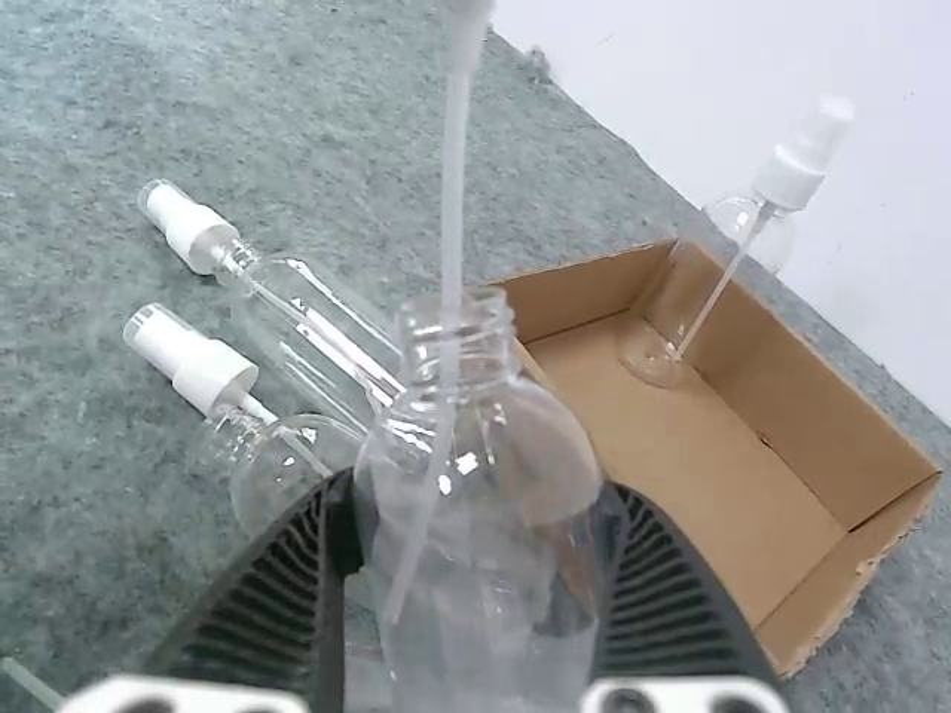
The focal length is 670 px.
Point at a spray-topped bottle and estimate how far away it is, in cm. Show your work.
Location: (758, 216)
Endpoints: (706, 205), (778, 269)
Size in pixels = sqrt((778 - 706)^2 + (269 - 205)^2) = 96 px
Real size ≈ 4.3 cm
Distance = focal length * real size / size in pixels = 670 * 4.3 / 96 = 30.0 cm
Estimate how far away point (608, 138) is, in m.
0.522
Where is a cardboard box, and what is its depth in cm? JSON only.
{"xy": [780, 471], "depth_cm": 33.0}
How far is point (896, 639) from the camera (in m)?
0.288
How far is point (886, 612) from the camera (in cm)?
29.5
